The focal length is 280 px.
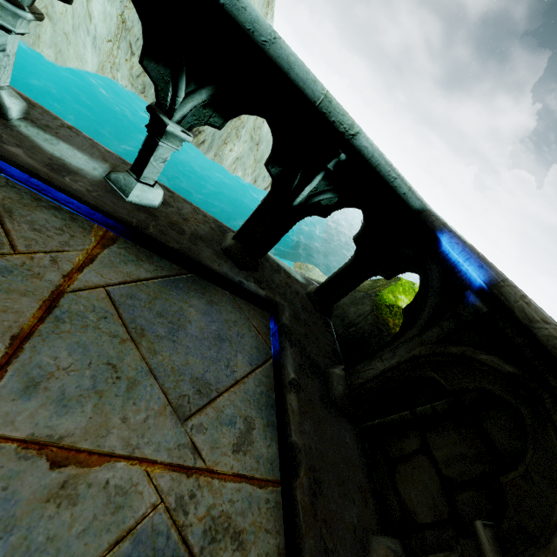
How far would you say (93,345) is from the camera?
4.14 ft

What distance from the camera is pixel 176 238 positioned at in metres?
1.95

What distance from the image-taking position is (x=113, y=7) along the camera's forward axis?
15.4 meters

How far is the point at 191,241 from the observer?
2.04m

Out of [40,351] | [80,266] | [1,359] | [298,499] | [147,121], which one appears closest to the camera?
[1,359]

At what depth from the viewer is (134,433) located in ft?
3.77

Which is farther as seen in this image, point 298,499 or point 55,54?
point 55,54

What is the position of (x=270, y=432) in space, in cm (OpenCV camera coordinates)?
(-5, 88, 160)

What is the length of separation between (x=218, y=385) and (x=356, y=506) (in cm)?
99

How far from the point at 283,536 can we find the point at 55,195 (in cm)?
213

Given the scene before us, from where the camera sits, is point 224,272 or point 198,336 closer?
point 198,336

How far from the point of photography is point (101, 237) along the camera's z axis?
1677 mm

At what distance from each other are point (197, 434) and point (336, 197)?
1741 mm

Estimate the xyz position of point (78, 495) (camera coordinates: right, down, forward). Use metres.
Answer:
(-0.67, 0.73, 0.93)

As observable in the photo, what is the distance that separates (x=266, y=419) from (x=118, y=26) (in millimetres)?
22857

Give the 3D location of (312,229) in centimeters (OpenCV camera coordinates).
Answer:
(432, -633, 3588)

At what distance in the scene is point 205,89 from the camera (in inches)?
62.4

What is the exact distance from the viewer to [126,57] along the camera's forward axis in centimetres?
1700

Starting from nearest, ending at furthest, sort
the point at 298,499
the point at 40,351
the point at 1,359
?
the point at 1,359, the point at 40,351, the point at 298,499

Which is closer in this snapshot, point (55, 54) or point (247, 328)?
point (247, 328)

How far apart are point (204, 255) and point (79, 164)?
0.95 metres

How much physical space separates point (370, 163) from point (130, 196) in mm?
1586

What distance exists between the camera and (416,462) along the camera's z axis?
1636 mm
